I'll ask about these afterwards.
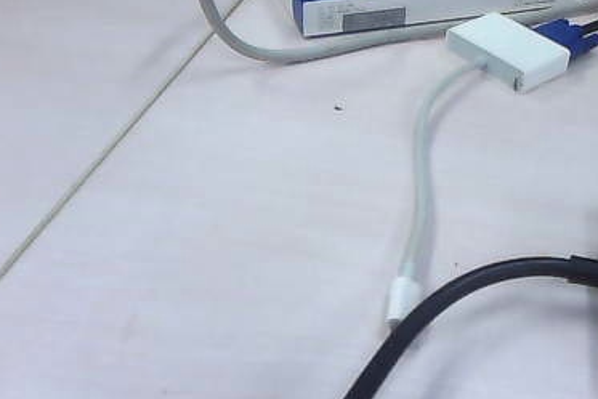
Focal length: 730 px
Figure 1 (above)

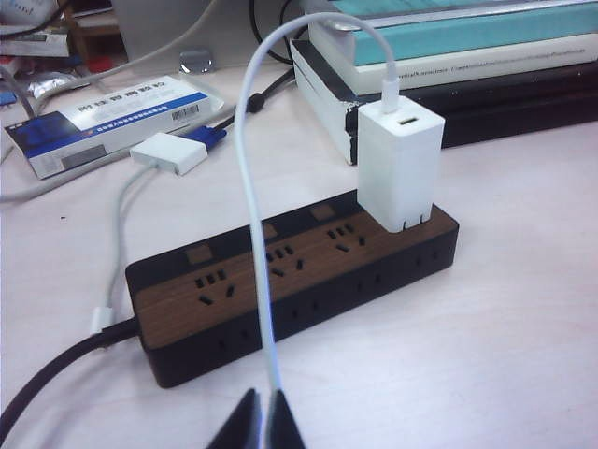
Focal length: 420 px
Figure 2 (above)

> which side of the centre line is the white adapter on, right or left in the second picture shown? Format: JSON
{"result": "right"}
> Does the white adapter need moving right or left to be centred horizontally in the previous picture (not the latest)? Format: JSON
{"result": "left"}
